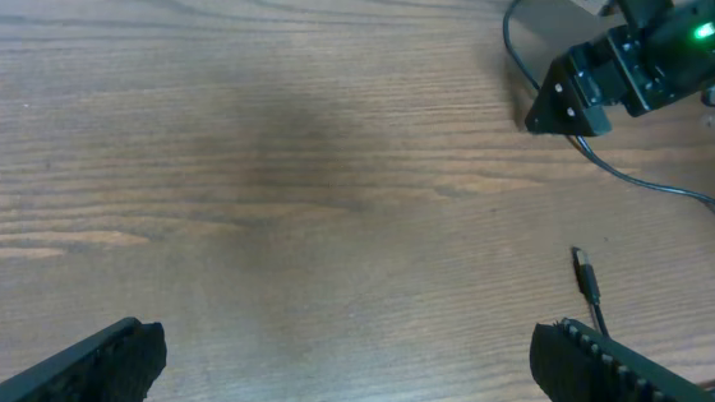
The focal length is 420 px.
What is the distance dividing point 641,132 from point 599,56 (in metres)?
0.161

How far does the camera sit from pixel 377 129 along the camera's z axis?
0.382 m

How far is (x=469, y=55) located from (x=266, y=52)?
204mm

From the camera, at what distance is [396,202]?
36.0 cm

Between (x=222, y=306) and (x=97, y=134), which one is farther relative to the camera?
(x=97, y=134)

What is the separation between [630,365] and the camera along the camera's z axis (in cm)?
7.1

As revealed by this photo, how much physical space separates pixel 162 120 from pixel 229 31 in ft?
0.368

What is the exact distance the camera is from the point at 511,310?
342 mm

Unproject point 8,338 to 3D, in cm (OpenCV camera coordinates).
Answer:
(-24.7, 9.8, 28.8)

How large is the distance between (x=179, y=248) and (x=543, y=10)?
44.7 cm

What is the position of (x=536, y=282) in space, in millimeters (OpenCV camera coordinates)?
(151, 69, 352)

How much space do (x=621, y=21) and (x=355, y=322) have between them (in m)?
0.449

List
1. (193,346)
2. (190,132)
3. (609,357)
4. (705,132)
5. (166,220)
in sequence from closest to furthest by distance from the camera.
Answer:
1. (609,357)
2. (193,346)
3. (166,220)
4. (190,132)
5. (705,132)

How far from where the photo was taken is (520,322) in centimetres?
33.9

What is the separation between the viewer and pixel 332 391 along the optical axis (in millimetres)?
305

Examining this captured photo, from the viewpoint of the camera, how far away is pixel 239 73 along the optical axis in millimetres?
383

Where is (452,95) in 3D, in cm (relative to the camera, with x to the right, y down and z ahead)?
(9.3, -10.3, 40.5)

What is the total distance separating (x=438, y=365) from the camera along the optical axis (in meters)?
0.320

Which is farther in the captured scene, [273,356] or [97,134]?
[97,134]

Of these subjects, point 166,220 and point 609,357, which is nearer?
point 609,357

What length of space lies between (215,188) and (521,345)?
0.280 m

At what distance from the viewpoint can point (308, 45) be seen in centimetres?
40.3

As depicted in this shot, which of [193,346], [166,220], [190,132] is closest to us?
[193,346]
